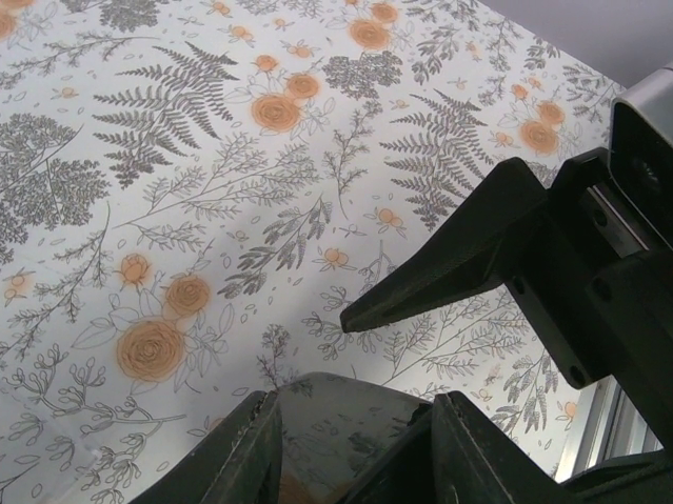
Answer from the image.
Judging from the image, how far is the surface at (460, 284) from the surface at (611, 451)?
Around 9.2 inches, point to point.

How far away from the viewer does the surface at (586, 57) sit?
Close to 21.2 inches.

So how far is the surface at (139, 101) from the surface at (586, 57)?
I'd say 19.9 inches.

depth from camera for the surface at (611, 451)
That's 12.2 inches.

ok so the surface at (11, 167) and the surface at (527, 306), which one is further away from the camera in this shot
Probably the surface at (11, 167).

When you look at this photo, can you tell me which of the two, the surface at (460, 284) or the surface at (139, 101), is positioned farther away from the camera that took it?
The surface at (139, 101), I'd say.

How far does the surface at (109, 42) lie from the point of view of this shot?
Depth: 15.2 inches.

